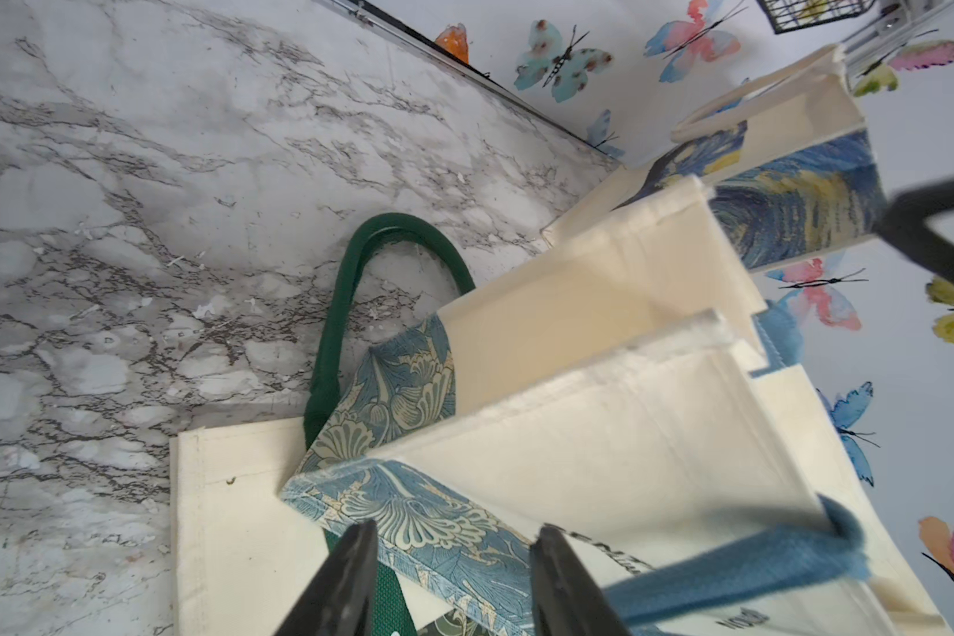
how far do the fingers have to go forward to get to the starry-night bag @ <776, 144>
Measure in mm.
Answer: around 313 millimetres
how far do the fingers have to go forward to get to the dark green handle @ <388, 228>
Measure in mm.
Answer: around 273 millimetres
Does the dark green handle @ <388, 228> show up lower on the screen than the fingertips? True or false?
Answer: false
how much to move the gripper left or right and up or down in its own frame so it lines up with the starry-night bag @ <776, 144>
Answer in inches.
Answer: 11.5 inches to the right, then 2.5 inches up
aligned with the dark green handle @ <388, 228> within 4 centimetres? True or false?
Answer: false
